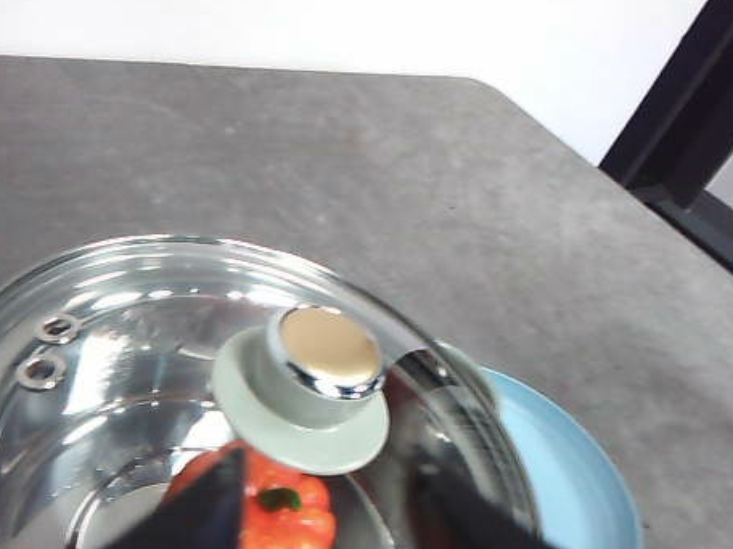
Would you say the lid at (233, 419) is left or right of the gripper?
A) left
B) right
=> A) left
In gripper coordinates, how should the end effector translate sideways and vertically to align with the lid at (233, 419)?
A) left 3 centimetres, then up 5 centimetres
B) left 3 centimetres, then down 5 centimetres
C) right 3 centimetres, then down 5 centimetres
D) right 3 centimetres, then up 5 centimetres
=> B) left 3 centimetres, then down 5 centimetres
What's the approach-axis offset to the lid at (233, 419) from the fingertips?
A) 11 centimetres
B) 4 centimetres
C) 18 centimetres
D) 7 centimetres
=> A) 11 centimetres
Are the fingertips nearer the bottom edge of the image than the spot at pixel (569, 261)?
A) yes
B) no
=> A) yes
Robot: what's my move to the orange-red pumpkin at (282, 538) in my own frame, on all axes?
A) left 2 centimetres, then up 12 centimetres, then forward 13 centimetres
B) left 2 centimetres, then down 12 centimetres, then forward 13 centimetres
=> B) left 2 centimetres, then down 12 centimetres, then forward 13 centimetres
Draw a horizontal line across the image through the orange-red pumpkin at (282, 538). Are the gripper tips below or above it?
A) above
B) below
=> A) above
